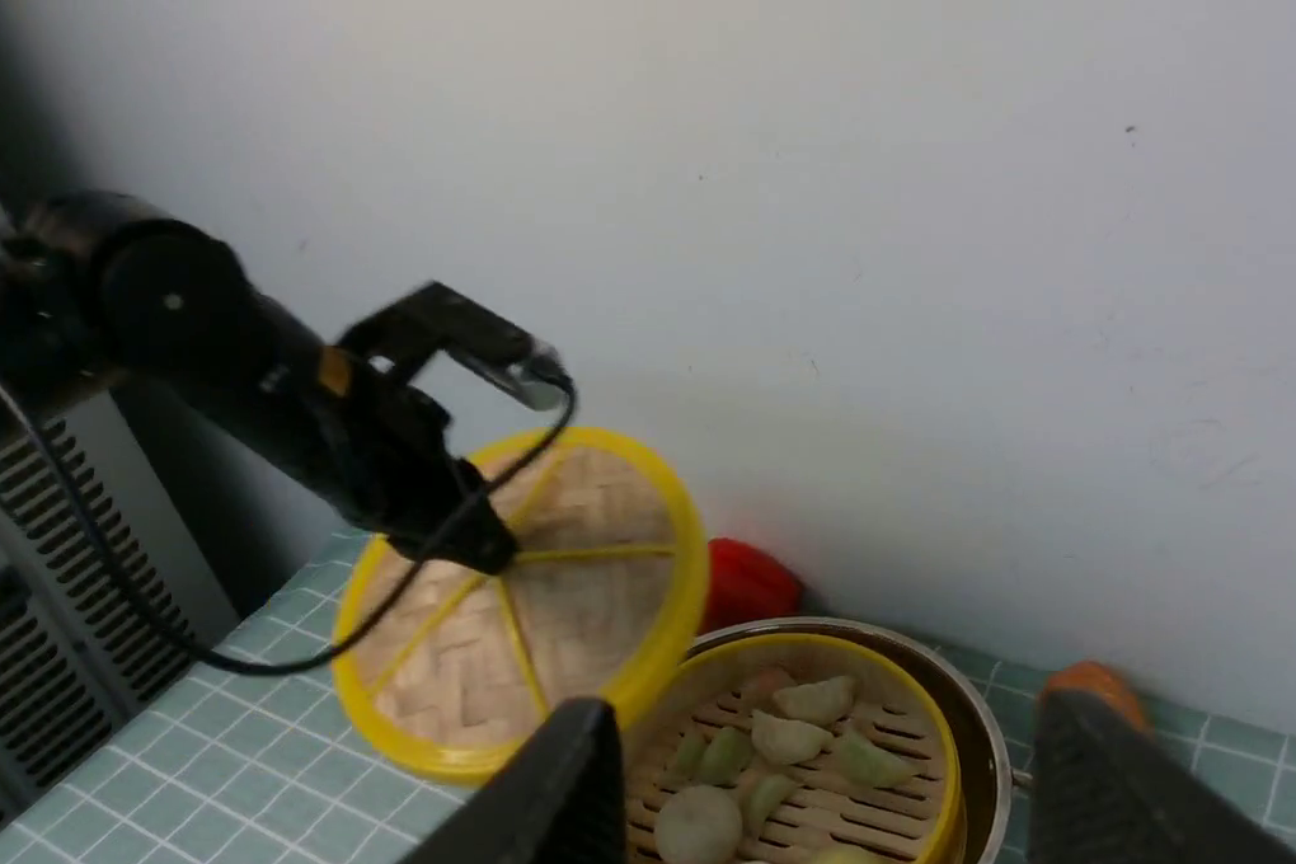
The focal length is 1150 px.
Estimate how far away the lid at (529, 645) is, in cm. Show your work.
Physical span ≈ 19.3 cm
Edge pixels: (412, 769), (680, 486)
Span in the image = sqrt((680 - 412)^2 + (769 - 486)^2) = 390 px
Distance = focal length * physical span / span in the image = 1150 * 19.3 / 390 = 56.9 cm
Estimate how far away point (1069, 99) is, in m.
0.568
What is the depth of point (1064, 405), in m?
0.677
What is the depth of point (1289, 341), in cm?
58.8
